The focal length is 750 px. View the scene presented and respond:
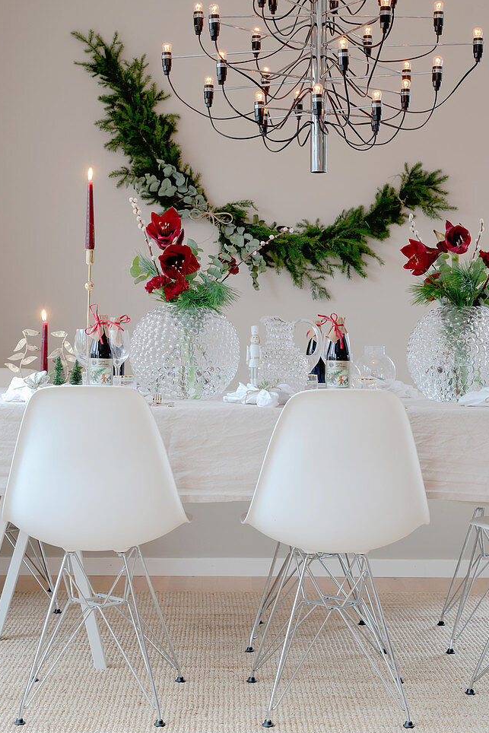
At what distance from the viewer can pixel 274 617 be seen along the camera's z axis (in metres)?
2.55

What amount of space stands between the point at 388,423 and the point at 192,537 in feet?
5.50

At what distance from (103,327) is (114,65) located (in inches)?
67.0

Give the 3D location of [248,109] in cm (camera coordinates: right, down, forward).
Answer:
(2, -112, 325)

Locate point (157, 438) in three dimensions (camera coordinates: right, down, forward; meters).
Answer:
(-0.19, 0.16, 1.68)

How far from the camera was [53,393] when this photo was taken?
5.39 feet

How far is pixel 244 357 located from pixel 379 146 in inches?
43.4

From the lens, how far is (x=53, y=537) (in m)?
1.71

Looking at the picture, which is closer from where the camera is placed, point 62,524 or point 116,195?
point 62,524

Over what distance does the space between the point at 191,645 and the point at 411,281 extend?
5.99 feet

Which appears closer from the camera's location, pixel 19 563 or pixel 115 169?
pixel 19 563

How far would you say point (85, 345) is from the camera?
2086 mm

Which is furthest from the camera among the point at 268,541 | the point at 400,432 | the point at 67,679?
the point at 268,541

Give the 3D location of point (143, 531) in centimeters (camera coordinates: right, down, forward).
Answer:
(-23, 38, 171)

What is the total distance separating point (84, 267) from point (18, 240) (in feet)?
0.99

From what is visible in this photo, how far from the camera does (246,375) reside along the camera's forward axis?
3.24 metres

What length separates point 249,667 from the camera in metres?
2.13

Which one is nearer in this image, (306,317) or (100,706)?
(100,706)

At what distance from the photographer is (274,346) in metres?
2.00

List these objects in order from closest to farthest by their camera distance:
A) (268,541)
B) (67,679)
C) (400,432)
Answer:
(400,432)
(67,679)
(268,541)

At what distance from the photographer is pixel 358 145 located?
10.7ft

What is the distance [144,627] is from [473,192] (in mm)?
2262

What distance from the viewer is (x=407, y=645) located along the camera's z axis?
7.63 feet
